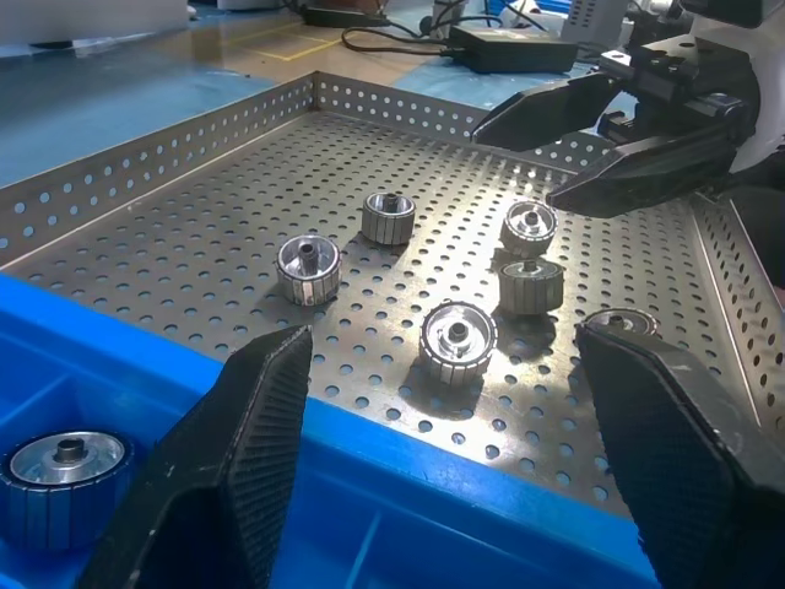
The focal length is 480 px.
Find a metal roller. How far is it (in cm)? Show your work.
Pixel: (309, 258)
Edge pixels: (308, 234), (308, 304)
Size in pixels = 304 - 234 = 70 px
Physical size ~ 4.0 cm
Depth = focal length * physical size / size in pixels = 480 * 4.0 / 70 = 27.4 cm
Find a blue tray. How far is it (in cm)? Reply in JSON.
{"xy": [390, 512], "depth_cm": 12.5}
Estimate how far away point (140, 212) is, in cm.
32.3
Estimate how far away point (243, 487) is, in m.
0.064
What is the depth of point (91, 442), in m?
0.157
